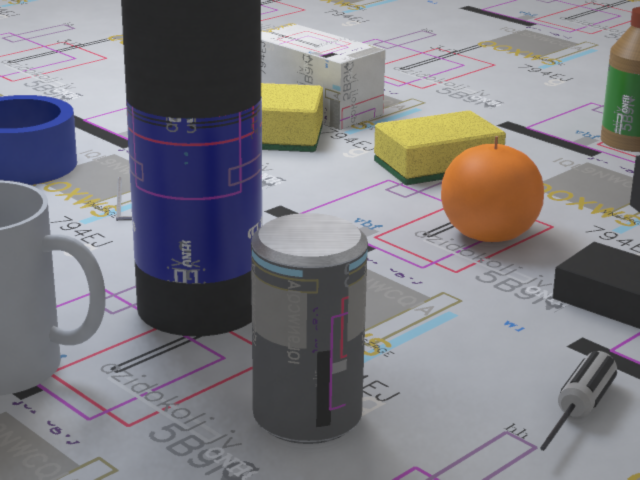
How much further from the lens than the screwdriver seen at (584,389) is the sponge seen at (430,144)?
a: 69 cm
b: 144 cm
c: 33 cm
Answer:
c
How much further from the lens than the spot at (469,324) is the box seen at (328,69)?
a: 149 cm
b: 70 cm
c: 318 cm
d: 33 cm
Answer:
d
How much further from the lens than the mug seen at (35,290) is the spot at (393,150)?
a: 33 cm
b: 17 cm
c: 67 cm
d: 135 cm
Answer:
a
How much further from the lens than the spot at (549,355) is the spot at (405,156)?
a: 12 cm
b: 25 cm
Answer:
b
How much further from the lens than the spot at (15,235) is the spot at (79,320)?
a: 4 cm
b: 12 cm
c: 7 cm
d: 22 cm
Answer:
b
